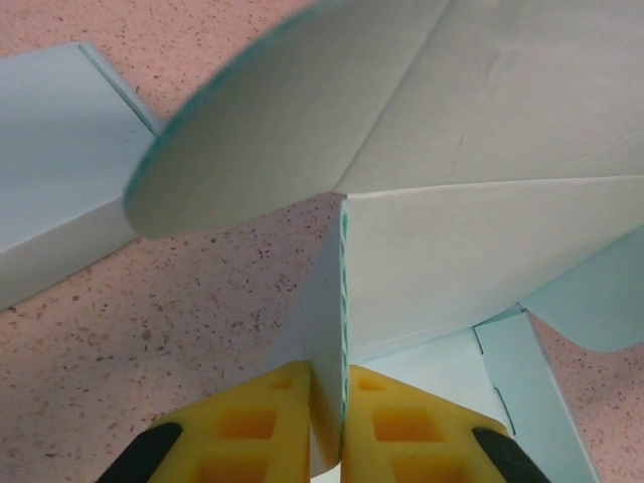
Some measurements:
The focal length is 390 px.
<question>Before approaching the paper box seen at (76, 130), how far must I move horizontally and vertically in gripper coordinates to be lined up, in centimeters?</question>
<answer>left by 12.2; up by 3.5</answer>
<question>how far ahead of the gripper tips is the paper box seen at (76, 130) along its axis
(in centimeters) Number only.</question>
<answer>12.2</answer>
